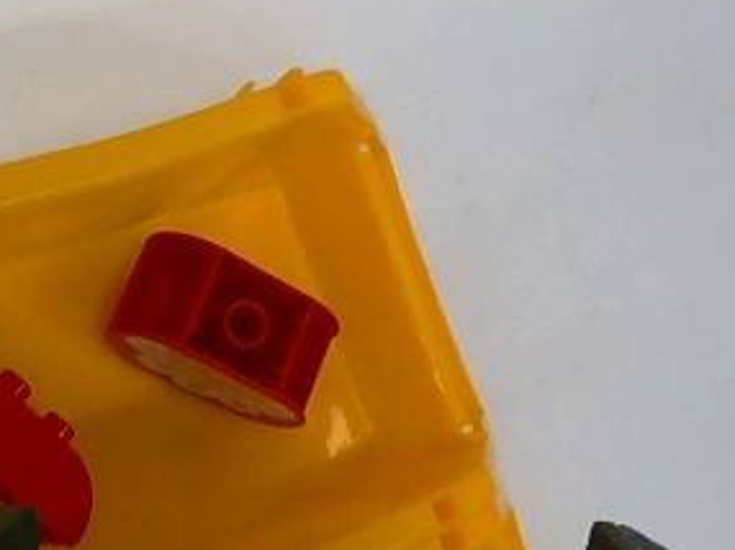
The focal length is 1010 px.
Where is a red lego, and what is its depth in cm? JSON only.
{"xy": [201, 317], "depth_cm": 27.8}
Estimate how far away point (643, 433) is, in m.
0.413
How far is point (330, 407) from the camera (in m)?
0.338
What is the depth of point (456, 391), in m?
0.311
